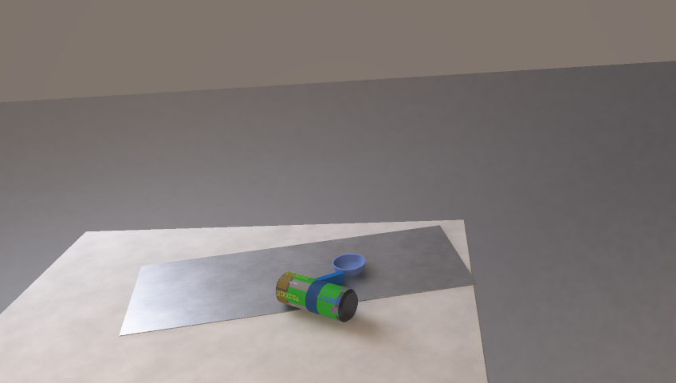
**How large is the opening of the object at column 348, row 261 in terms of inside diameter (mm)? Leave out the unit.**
55

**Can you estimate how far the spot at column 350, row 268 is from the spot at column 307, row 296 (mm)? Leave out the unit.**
162

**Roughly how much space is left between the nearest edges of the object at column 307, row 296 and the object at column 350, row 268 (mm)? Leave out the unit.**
77

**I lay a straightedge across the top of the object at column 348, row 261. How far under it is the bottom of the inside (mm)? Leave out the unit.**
13

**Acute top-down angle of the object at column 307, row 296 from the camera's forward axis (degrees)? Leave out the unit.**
53

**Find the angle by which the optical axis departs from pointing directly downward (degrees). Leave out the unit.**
67

